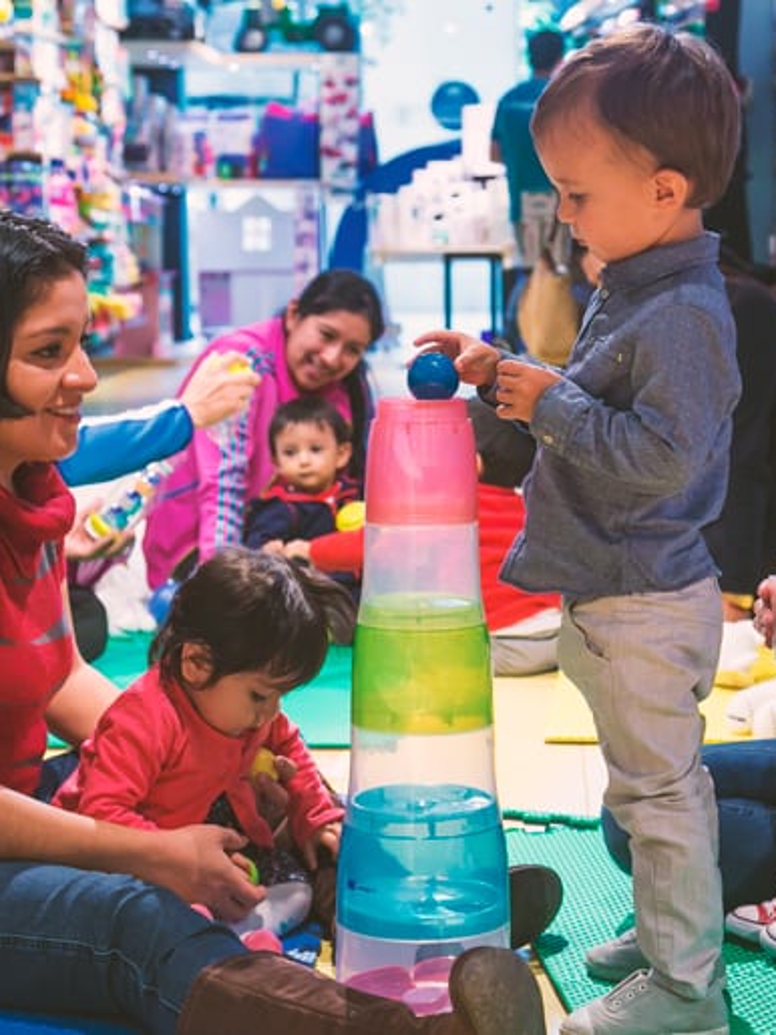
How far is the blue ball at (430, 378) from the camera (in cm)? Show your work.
Endpoints: (406, 376), (459, 376)
True size: about 6.0 cm
Size in pixels = 459 - 406 = 53 px
Focal length: about 1740 px
Distance from the camera = focal length * true size / size in pixels = 1740 * 6.0 / 53 = 197.0 cm
